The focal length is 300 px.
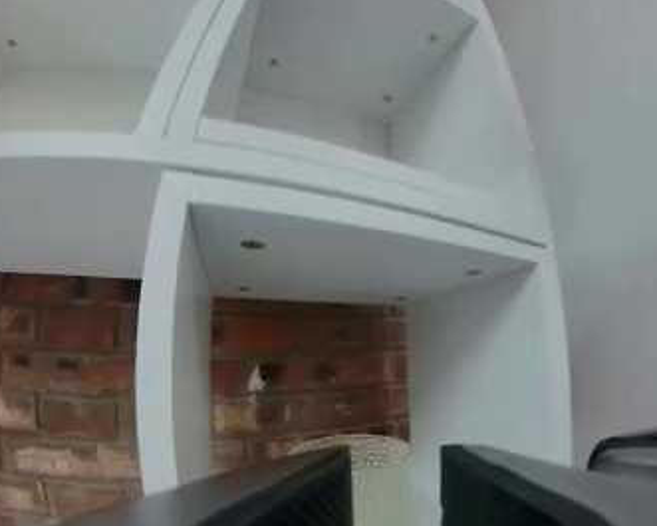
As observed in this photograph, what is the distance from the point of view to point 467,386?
270mm

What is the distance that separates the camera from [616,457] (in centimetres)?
6.7

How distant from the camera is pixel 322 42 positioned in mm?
375

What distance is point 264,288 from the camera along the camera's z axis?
0.302m

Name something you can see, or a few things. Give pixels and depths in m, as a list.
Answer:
- shelf [171,358]: 0.120 m

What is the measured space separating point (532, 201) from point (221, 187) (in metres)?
0.246

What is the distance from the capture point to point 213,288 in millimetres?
296

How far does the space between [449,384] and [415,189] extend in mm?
229

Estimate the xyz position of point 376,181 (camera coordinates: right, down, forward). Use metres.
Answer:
(0.027, -0.048, 0.175)

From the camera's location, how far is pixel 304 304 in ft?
1.483

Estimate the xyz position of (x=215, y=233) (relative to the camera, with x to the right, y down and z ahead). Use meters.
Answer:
(-0.065, -0.018, 0.175)

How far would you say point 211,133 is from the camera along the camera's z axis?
0.151m

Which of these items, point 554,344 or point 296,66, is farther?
point 296,66

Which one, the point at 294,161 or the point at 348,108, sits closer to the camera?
the point at 294,161

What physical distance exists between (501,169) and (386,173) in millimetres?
165

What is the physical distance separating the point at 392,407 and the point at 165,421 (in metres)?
0.412

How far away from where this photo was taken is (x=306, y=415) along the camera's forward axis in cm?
40.6
